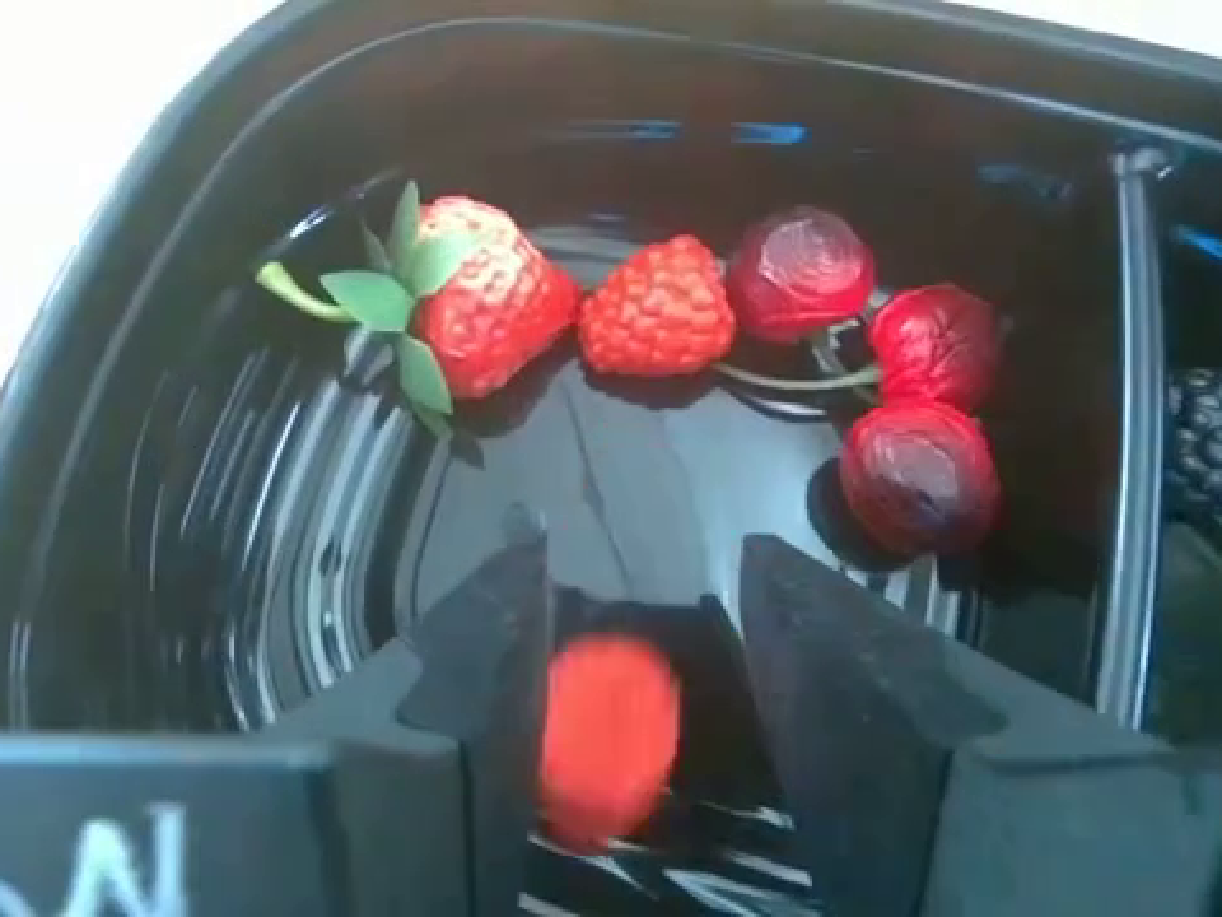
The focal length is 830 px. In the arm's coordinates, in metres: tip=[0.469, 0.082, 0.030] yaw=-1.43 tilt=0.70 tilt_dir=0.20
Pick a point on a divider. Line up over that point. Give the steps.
Divider: pixel (1136, 536)
Going straight down, the gripper lands at: (641, 635)
Error right in the picture ~ 0.067 m
Error up in the picture ~ 0.009 m
Picture right, in the arm's axes = (cos(yaw), sin(yaw)) = (cos(-1.43), sin(-1.43)) = (0.140, -0.990)
Picture up, in the arm's axes = (-sin(yaw), cos(yaw)) = (0.990, 0.140)
Move = error right * picture right + error up * picture up = 0.067 * (0.140, -0.990) + 0.009 * (0.990, 0.140) = (0.018, -0.065) m
New position = tip + move = (0.469, 0.082) + (0.018, -0.065) = (0.487, 0.017) m
Length of the move = sqrt(0.018**2 + (-0.065)**2) = 0.067 m
Lined up to begin with (within 0.02 m)? 0.067 >= 0.02, so no
